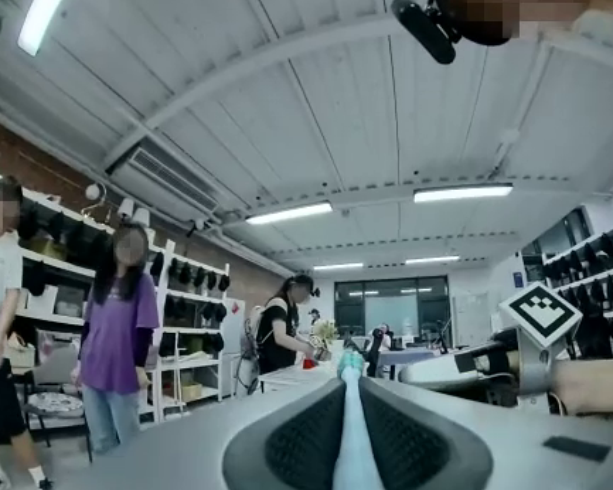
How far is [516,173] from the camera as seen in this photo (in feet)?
6.41

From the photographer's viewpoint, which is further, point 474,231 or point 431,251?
point 431,251

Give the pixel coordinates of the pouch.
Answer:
[356,458]

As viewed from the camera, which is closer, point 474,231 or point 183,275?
point 183,275

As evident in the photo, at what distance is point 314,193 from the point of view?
10.066ft

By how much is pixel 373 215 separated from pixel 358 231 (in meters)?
0.65

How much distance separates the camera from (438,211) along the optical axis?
3149 millimetres

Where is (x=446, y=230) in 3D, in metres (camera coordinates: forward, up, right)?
(3.676, 0.365, 2.727)

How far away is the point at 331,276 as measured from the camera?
220.98 inches

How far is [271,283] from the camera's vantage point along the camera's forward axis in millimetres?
5301

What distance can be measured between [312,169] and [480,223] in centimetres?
325.2

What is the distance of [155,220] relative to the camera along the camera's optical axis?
288.5 cm

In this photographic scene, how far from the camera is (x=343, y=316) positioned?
16.821ft

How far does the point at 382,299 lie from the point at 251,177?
4002 mm

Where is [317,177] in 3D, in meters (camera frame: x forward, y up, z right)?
(2.753, 0.868, 0.130)

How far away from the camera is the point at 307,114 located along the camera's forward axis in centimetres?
188.0

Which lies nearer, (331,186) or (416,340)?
(331,186)

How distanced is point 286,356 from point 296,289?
0.55 metres
